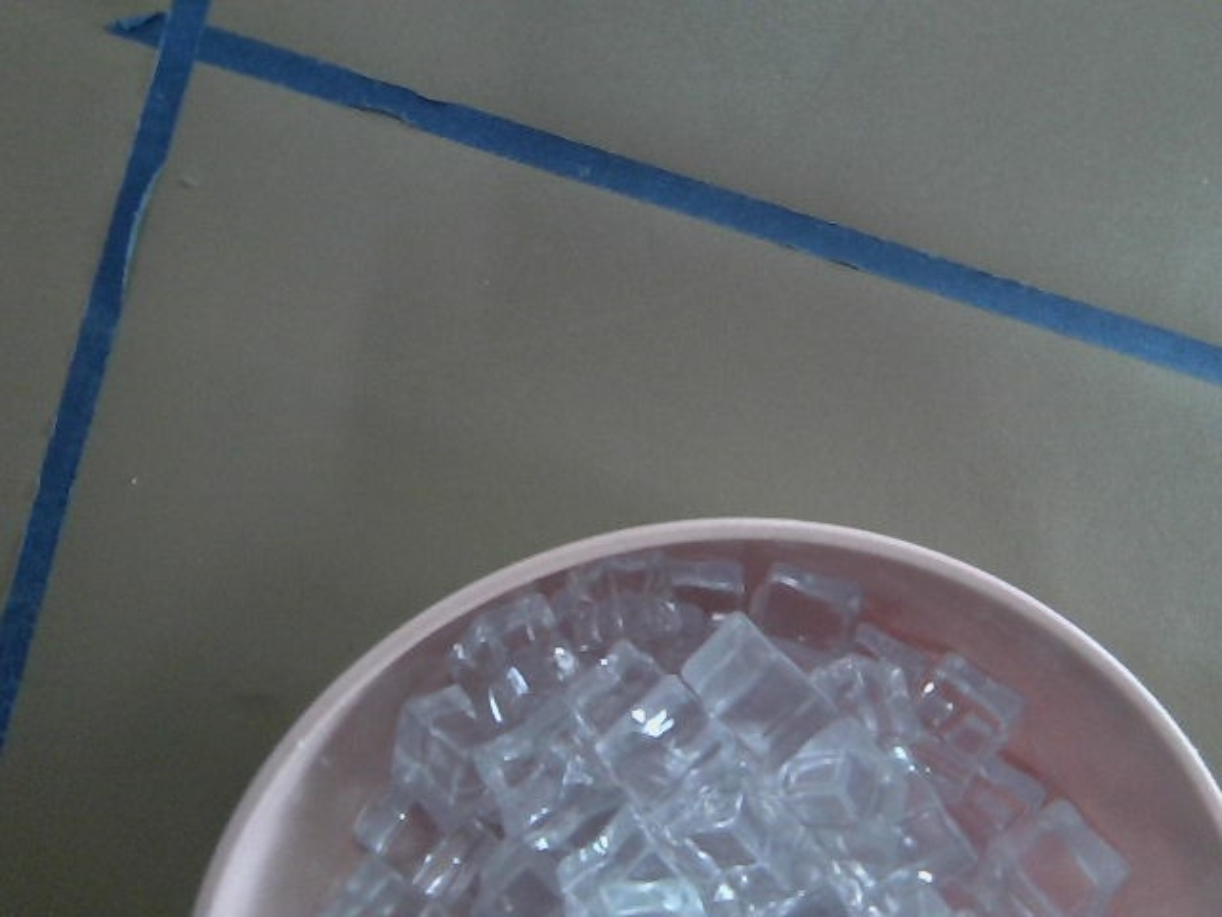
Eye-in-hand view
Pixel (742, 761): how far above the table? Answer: 71 mm
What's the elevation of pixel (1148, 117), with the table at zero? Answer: 0 mm
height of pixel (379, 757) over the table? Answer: 46 mm
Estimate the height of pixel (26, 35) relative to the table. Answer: 0 mm
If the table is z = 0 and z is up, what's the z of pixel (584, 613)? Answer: 53 mm
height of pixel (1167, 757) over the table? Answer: 96 mm
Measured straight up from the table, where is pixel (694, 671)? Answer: 65 mm
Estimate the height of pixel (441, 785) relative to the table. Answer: 51 mm
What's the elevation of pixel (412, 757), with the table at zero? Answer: 47 mm
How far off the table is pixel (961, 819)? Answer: 59 mm
